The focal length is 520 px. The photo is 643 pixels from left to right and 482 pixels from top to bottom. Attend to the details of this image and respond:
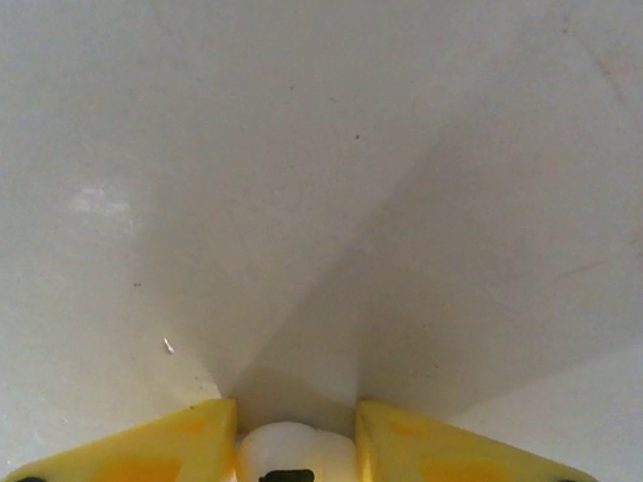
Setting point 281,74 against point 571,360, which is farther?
point 571,360

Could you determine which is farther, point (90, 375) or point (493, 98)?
point (90, 375)

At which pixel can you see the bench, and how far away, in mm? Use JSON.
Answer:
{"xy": [269, 121], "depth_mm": 66}

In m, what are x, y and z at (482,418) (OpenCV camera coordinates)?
(0.028, 0.031, 0.091)

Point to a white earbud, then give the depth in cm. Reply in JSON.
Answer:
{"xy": [291, 474], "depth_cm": 8.3}

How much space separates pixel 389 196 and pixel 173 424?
4.7cm

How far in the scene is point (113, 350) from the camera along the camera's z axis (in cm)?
8.4

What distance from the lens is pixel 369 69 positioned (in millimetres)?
63

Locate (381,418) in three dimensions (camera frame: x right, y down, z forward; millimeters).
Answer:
(9, 28, 82)

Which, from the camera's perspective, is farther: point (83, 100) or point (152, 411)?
point (152, 411)

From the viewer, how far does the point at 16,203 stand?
0.232ft

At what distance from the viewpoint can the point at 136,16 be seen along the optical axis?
0.059 meters

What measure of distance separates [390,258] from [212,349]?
1.28 inches

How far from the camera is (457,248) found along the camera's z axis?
7.5 cm

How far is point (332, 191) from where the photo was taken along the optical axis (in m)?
0.070

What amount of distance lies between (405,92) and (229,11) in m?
0.023

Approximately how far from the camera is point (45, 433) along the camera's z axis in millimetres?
93

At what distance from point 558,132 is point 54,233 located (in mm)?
70

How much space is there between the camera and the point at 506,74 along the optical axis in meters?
0.063
